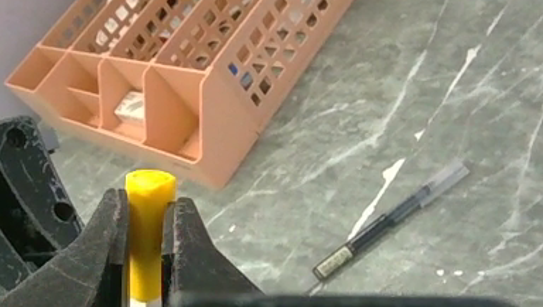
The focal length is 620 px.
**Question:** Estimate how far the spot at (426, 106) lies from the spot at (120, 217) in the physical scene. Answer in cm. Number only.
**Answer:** 40.8

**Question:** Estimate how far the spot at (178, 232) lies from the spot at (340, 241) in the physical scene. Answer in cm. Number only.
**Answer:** 35.6

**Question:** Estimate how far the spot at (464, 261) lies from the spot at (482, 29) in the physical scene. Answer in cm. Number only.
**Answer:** 21.1

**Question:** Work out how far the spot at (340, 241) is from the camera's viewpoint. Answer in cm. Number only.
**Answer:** 46.0

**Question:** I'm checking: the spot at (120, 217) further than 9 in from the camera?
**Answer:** No

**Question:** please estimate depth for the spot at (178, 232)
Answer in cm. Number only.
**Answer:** 11.3

